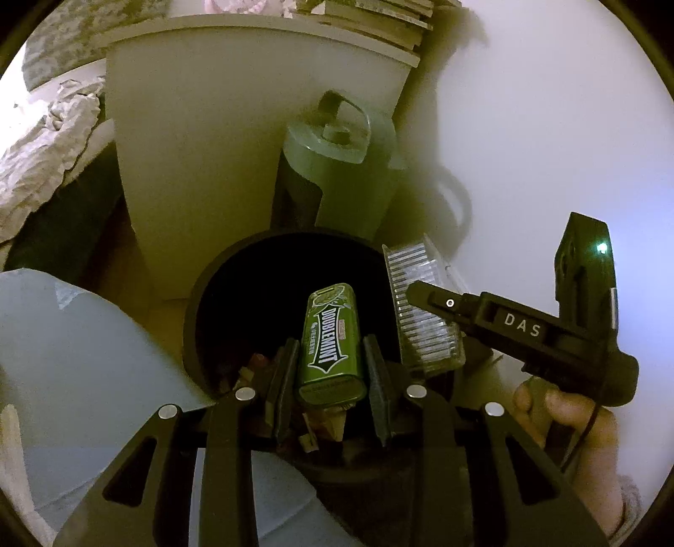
Operator: Tell me if the spot at pixel (303, 386) is farther away than the spot at pixel (155, 210).
Robot: no
Operator: what's the real distance the spot at pixel (155, 210) to the spot at pixel (223, 106)
Measure in centimetres.
Robot: 27.2
Operator: The spot at pixel (169, 250): less than 20 centimetres from camera?
Robot: no
Operator: What distance separates the spot at pixel (169, 250) from the spot at pixel (153, 268), in centimetres?
Robot: 9.4
